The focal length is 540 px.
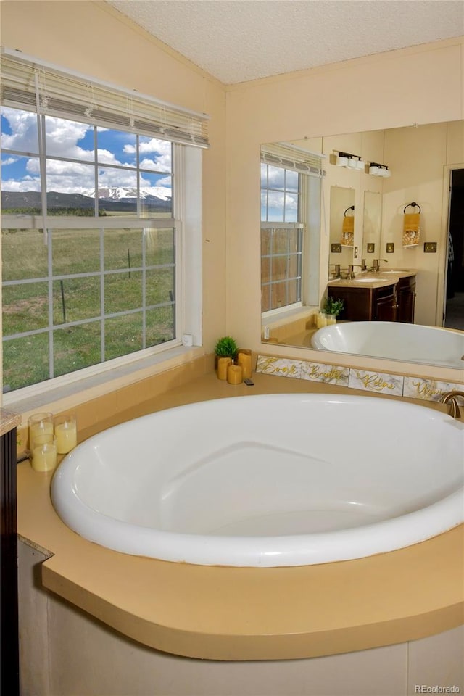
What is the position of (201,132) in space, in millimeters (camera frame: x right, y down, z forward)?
(-159, -1143, 2885)

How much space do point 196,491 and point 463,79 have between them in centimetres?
222

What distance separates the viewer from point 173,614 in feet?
4.22

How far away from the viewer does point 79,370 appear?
2498mm

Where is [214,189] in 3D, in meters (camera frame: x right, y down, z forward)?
(-0.10, -0.91, 3.14)

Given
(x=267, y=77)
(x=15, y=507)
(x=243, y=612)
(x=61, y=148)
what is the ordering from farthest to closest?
(x=267, y=77), (x=61, y=148), (x=15, y=507), (x=243, y=612)

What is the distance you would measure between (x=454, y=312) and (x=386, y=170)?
79 cm

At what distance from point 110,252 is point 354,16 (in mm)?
1468

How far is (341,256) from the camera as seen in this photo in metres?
2.91

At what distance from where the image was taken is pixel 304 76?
2.86m

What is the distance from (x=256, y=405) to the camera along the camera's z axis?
263 cm

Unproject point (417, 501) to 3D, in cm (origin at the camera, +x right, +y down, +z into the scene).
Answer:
(82, 67, 239)

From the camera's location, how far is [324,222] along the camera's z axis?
2.95 meters

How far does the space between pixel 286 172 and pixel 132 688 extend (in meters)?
2.53

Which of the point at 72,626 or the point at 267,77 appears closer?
the point at 72,626

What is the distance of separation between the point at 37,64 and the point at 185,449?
1.64 m

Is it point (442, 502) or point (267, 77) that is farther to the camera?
point (267, 77)

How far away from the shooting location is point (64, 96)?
2.07 m

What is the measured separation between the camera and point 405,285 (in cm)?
277

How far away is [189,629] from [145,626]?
0.36ft

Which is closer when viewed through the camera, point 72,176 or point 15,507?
point 15,507

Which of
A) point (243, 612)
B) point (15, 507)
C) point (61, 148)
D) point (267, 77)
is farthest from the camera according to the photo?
point (267, 77)

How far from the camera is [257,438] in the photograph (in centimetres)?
263
